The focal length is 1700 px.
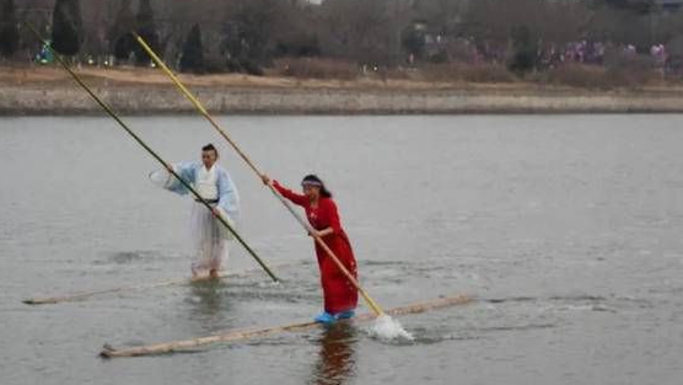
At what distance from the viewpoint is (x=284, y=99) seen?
234 feet

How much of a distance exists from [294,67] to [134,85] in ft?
49.1

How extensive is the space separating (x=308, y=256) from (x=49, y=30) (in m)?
53.6

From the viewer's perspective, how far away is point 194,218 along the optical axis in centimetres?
1747

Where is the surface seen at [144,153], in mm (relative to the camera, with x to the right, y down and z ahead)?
(-5523, -1101, 47369)

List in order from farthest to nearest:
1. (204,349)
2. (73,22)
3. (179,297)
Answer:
(73,22), (179,297), (204,349)

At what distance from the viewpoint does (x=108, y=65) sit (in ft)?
226

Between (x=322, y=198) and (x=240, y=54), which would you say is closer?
(x=322, y=198)

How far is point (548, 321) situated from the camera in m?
16.2

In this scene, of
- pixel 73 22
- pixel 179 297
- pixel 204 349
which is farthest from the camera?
pixel 73 22

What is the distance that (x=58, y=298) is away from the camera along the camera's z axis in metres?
16.4

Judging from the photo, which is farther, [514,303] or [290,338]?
[514,303]

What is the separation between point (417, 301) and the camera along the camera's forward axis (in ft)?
56.7

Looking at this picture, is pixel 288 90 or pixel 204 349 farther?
pixel 288 90

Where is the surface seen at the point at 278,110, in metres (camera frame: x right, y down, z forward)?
(-2.64, -3.44, 70.80)

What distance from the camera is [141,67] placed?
6980 centimetres

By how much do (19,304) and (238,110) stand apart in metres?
52.2

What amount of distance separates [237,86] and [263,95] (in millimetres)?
1169

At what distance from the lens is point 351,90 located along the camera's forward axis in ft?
248

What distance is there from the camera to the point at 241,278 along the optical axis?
715 inches

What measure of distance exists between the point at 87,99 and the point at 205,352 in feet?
167

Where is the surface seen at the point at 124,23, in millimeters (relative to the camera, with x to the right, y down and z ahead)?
(-9209, -7152, 71744)

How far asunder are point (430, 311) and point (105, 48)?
57420 millimetres
